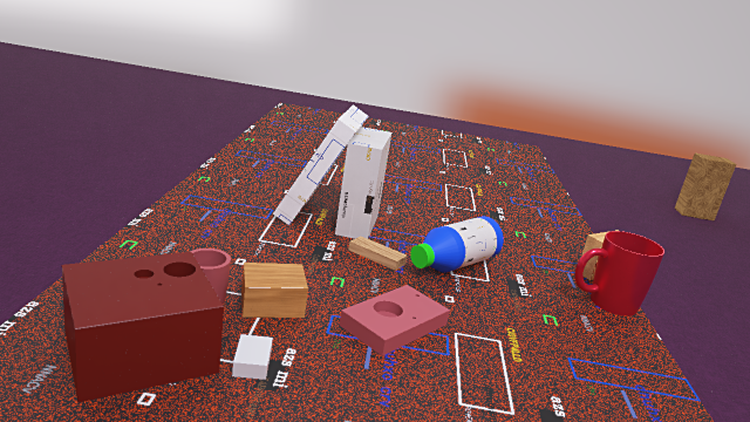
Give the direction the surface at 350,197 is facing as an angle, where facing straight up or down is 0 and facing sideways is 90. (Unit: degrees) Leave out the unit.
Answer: 90
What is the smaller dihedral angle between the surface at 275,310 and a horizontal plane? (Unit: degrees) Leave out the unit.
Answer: 90
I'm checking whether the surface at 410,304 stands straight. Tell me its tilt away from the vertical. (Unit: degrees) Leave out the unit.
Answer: 90
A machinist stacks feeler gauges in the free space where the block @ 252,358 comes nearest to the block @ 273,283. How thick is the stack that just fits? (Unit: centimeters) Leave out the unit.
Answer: 5
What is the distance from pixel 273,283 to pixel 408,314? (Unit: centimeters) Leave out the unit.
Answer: 15
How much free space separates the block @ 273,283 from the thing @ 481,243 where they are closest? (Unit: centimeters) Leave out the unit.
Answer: 16
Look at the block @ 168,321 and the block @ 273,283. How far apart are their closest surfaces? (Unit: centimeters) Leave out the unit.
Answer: 5
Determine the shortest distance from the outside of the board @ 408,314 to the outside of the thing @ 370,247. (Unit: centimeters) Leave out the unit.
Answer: 7
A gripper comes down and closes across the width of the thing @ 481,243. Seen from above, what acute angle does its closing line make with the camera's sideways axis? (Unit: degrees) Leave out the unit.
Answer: 44
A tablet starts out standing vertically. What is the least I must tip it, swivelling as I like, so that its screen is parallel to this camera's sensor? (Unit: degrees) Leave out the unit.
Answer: 22
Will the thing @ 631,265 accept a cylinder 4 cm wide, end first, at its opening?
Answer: Yes.
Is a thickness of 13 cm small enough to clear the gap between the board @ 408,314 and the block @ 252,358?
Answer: No.
